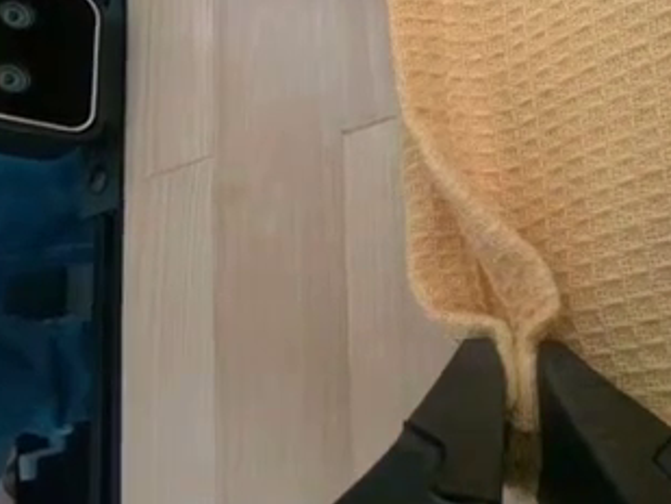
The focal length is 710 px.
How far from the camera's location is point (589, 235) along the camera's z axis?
106mm

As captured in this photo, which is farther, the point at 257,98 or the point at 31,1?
the point at 31,1

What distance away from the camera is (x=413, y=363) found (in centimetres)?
13.4

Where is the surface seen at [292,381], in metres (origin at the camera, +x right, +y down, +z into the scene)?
(-0.009, 0.029, 0.160)

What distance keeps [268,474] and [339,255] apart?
0.053 metres

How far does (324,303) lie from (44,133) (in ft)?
0.333

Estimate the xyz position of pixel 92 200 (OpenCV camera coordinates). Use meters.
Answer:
(-0.073, -0.016, 0.230)

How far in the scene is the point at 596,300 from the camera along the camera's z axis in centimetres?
10.4

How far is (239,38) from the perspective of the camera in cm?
18.3

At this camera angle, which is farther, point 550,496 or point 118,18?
point 118,18

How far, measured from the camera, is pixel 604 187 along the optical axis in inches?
4.10

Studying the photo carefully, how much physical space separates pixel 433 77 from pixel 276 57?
0.175 feet

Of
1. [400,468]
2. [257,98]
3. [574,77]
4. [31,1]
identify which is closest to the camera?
[400,468]

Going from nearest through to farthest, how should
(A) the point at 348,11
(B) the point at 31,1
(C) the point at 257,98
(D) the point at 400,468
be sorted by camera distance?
(D) the point at 400,468, (A) the point at 348,11, (C) the point at 257,98, (B) the point at 31,1

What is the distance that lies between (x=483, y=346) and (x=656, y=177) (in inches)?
1.42

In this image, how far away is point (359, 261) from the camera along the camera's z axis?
14.7 centimetres

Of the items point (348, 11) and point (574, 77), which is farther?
point (348, 11)

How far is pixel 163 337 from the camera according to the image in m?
0.199

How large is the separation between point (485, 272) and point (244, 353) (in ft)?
0.240

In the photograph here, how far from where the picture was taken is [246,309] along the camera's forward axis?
17.3cm

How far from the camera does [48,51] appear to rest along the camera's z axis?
208mm

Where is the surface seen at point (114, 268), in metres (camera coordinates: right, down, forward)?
(-0.064, 0.005, 0.221)

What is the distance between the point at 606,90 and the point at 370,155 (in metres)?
0.055
